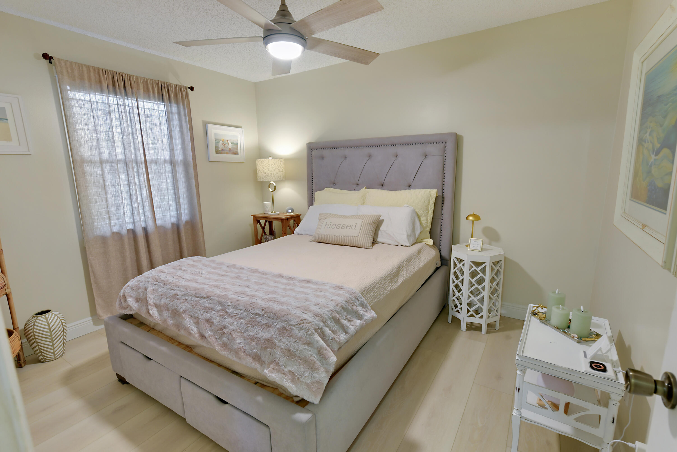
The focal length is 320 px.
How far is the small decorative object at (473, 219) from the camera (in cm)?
276.9
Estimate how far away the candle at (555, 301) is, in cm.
170.5
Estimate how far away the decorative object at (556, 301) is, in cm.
170.5
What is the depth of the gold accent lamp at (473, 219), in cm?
276.9
